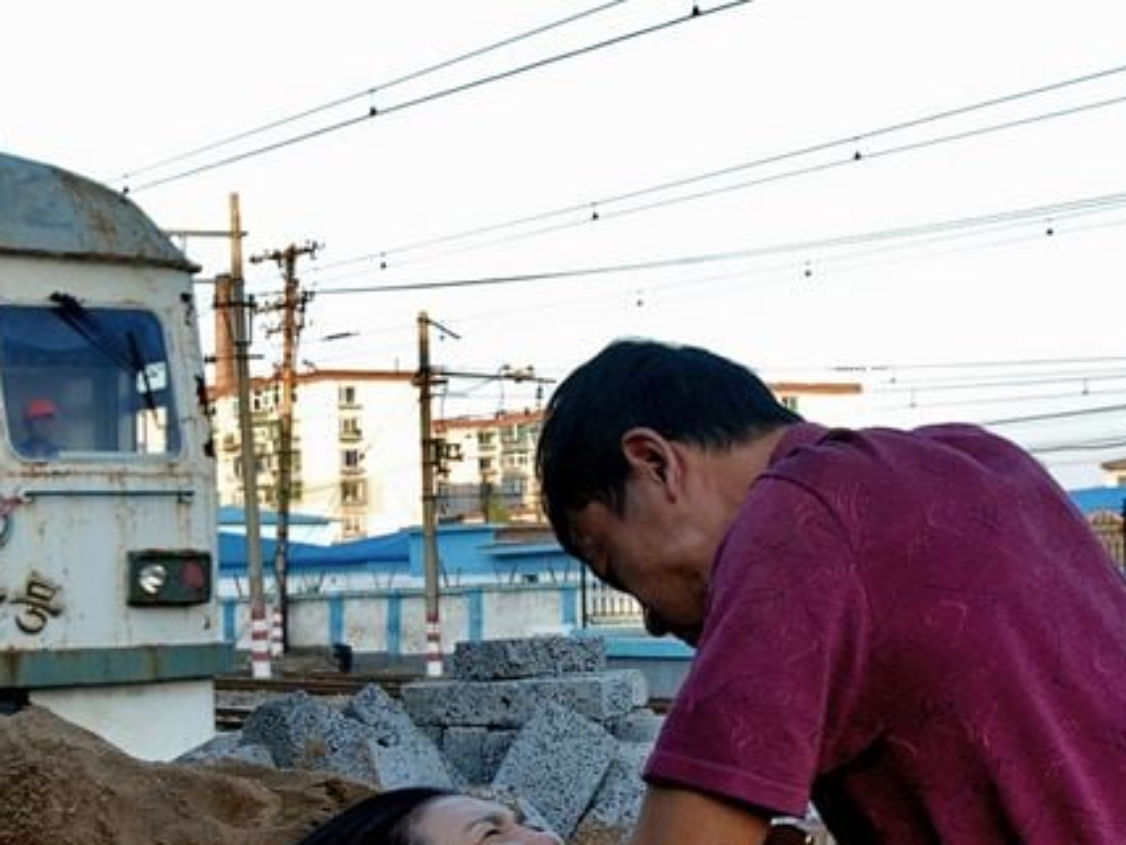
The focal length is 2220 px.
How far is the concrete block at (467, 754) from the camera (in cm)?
892.2
